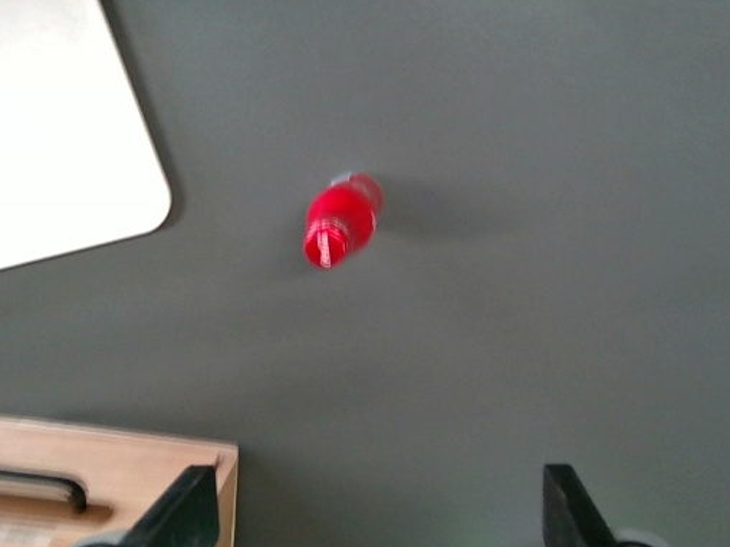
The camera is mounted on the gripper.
Compute the depth of the surface at (364,328) in camera coordinates.
A) 2062 mm
B) 1063 mm
C) 548 mm
C
Check if the surface at (497,75) is closer to camera than the surface at (680,448).
A) Yes
B) No
A
What's the distance to the surface at (370,356) from the camera position?
A) 260 mm
B) 556 mm
C) 122 mm
B
If I drew a straight line from the surface at (566,326) to the surface at (10,117), how long would it be?
A) 542 mm
B) 992 mm
A
From this vantage point, how far off is the surface at (566,326)?
A) 538 mm
B) 990 mm
A
